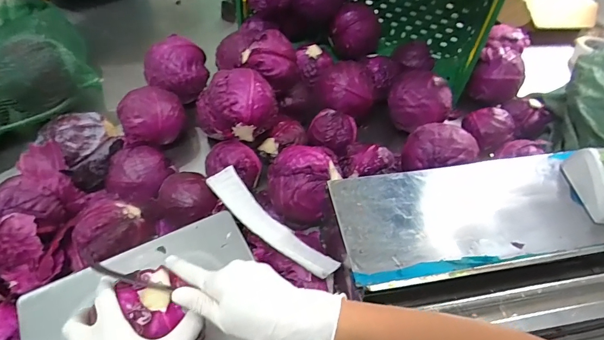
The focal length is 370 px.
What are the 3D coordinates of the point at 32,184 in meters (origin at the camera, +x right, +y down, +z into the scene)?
(-0.427, 0.023, 0.594)

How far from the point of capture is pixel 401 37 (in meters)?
1.059

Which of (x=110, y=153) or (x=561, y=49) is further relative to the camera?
(x=561, y=49)

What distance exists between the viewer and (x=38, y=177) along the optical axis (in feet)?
1.977

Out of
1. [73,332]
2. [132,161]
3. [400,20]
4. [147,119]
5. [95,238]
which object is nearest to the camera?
[73,332]

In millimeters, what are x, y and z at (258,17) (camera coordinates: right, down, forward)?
(-108, -378, 925)

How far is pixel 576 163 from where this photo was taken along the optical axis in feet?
1.898

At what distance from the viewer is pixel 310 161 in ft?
2.066

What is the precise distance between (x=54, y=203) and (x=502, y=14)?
1.295 meters

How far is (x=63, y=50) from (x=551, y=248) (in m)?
0.947

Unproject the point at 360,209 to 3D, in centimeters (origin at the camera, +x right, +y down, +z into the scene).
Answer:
(8.5, 5.7, 54.1)

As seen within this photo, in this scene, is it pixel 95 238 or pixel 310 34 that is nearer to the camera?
pixel 95 238

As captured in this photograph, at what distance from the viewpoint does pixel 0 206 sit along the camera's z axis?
0.580 meters

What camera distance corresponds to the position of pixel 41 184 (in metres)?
0.600

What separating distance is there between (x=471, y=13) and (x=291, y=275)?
81.6 cm

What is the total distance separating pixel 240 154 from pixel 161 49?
329mm

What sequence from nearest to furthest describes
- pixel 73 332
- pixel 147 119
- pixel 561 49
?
pixel 73 332, pixel 147 119, pixel 561 49

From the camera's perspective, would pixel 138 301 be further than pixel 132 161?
No

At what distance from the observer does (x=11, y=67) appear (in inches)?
28.30

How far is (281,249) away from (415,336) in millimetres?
263

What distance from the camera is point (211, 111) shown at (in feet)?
2.171

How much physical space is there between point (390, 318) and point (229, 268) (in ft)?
0.523

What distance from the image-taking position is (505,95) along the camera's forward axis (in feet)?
2.879
